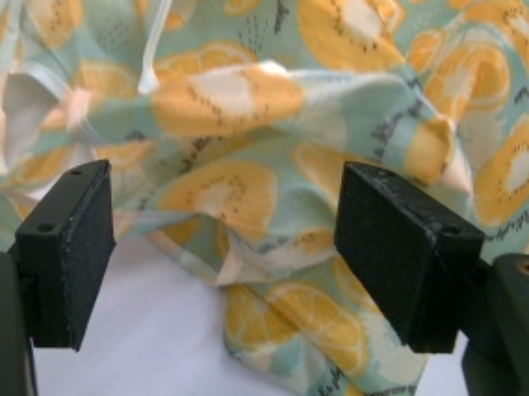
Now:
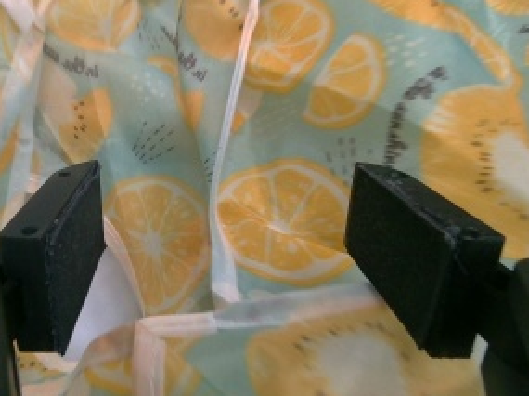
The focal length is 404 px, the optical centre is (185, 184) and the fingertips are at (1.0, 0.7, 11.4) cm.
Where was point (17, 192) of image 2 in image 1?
[2, 69]
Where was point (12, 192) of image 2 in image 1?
out of view
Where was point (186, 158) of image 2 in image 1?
[137, 51]
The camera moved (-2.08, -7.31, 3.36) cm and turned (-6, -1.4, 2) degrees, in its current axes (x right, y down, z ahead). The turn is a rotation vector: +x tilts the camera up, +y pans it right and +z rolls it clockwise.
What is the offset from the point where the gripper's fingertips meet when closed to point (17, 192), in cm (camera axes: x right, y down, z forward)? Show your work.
In image 1: (2, 69)
Lens distortion: small
Without the rotation = (2, 69) rotated by (6, 1.4, -2) degrees = (3, 30)
Disparity in y = 30 − 192 = -162 px
Pixels from centre = 30 − 184 = -154 px
Depth = (focal length × move down − pixels from centre × move ahead) / disparity = (404 × (-7.31) − (-154) × 3.36) / (-162) = (-2953.24 − (-517.44)) / (-162) = -2435.8 / (-162) = 15.0 cm
Right of the camera = (x − centre x) × depth / focal length = (17 − 185) × 15.0 / 404 = -6.2 cm
Down from the camera = (y − centre y) × depth / focal length = (192 − 184) × 15.0 / 404 = 0.3 cm
From the fingertips = (right, down, depth) − fingertips = (-6.2, 0.3, 15.0) − (1.0, 0.7, 11.4) = (-7.2, -0.4, 3.6) cm
Between the fingers? no
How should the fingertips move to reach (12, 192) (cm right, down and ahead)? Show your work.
In image 1: out of view, so can't triangulate
Depth ≈ 14.3 cm
Right of the camera = (x − centre x) × depth / focal length = (12 − 185) × 14.3 / 404 = -6.1 cm
Down from the camera = (y − centre y) × depth / focal length = (192 − 184) × 14.3 / 404 = 0.3 cm
From the fingertips = (right, down, depth) − fingertips = (-6.1, 0.3, 14.3) − (1.0, 0.7, 11.4) = (-7.1, -0.4, 2.9) cm
Between the fingers? no
